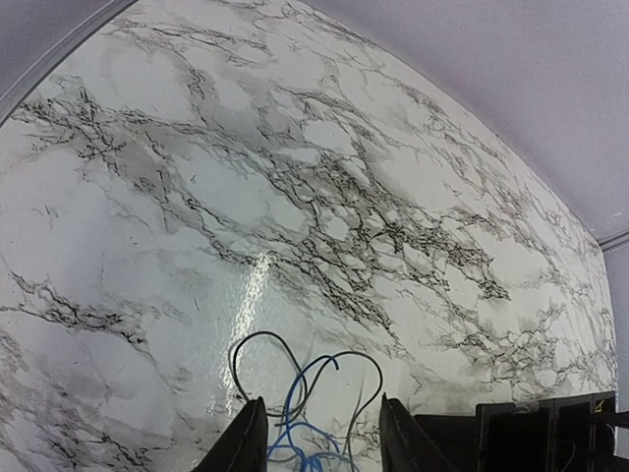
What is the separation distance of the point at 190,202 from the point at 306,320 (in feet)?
0.390

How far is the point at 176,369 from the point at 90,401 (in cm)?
6.0

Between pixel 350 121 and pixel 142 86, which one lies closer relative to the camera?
pixel 142 86

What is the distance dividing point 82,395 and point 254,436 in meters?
0.148

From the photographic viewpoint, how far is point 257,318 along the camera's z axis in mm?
218

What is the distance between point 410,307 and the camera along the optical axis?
0.283 meters

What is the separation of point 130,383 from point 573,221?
833 millimetres

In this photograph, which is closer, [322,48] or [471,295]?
[471,295]

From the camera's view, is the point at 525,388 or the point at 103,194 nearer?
the point at 103,194

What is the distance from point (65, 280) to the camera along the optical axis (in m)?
0.165

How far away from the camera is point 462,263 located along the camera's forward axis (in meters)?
0.340

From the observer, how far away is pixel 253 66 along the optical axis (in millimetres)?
302

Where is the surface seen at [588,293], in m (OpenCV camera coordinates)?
(0.556, 0.106, 0.531)

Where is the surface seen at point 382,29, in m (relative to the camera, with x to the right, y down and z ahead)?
(0.097, -0.333, 0.439)

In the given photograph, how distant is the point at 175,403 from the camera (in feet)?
0.567

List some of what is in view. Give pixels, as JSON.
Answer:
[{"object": "blue cable", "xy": [293, 433]}]

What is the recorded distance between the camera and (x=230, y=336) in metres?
0.205

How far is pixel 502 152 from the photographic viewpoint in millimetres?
510
